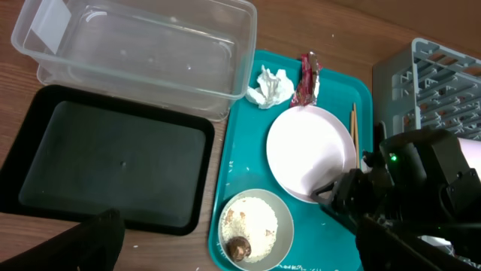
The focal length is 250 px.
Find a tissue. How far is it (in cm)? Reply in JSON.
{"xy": [274, 91], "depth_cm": 45.8}
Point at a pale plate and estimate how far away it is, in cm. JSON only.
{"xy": [311, 150], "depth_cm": 47.9}
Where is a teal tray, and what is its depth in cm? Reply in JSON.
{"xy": [323, 249], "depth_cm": 43.2}
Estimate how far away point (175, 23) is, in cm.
47.6
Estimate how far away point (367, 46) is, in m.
0.60
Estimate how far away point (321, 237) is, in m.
0.44
